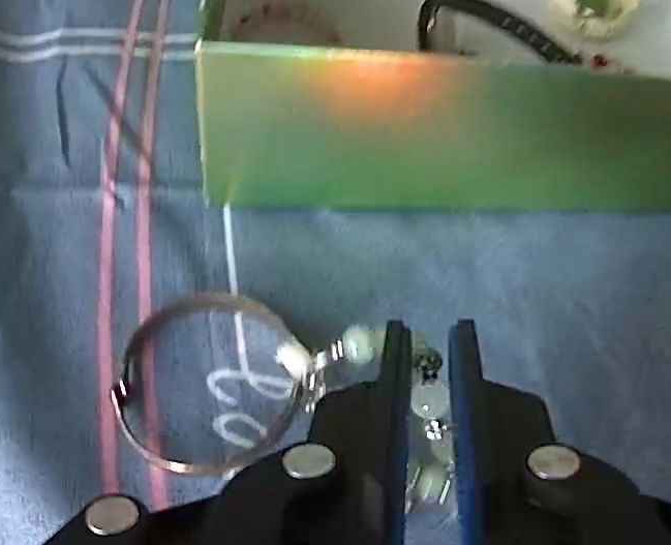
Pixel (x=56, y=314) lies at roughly 20.3 centimetres from the camera.
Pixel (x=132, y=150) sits 24.6 centimetres from the camera.
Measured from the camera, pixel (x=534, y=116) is 20.0 centimetres away.
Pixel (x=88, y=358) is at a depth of 19.6 centimetres.
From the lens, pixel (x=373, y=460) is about 8.6 centimetres away.
